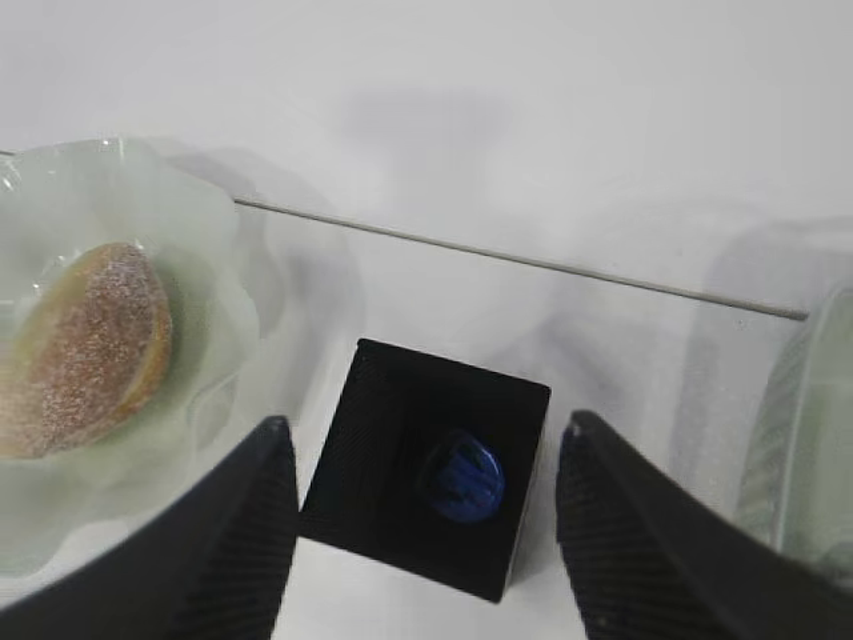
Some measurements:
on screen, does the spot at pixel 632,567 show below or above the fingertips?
below
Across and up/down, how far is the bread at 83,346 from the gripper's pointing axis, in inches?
6.1in left, 3.0in down
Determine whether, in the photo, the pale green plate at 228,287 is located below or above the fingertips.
above
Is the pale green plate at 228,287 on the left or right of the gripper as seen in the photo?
left
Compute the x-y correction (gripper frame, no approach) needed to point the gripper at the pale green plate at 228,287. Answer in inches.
3.7in left, 2.3in down
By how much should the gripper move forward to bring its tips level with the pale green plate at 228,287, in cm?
20.3cm
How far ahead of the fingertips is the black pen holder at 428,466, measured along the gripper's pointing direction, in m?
0.146m
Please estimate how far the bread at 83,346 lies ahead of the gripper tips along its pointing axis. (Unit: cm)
17.4cm
